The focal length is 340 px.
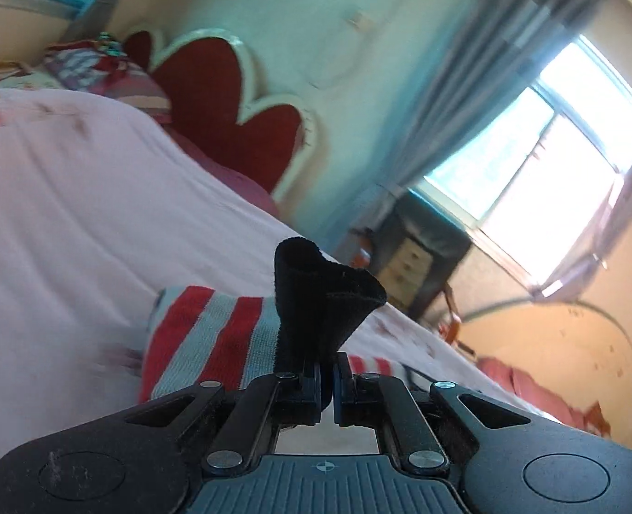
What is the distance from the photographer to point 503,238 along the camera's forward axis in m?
1.64

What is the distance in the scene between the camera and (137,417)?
71 millimetres

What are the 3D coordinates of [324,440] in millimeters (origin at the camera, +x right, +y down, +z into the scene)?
(4, 109, 185)

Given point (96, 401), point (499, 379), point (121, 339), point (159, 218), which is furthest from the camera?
point (499, 379)

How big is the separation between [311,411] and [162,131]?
52.5 cm

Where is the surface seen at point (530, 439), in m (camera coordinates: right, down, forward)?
(0.047, 0.039, 0.057)

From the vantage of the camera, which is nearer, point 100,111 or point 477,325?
point 100,111

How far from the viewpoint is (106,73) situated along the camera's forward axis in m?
1.03

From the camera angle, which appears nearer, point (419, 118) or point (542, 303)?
point (419, 118)

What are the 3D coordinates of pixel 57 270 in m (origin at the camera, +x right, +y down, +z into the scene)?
(-0.159, 0.006, 0.168)

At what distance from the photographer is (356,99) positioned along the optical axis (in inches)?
60.08

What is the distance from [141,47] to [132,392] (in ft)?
6.62

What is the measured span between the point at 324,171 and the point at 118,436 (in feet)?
5.38

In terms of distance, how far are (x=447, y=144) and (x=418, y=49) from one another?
0.52 metres

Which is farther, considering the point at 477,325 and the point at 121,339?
the point at 477,325

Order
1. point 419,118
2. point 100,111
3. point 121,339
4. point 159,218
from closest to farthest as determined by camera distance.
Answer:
point 121,339
point 159,218
point 100,111
point 419,118

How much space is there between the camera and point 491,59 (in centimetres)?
128.6

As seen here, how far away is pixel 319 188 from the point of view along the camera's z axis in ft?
5.42

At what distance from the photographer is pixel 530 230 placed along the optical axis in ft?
5.22

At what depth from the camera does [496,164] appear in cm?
154.3

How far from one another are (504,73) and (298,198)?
1.20 metres

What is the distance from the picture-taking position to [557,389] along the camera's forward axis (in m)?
1.68

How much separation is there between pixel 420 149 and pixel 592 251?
114.8cm
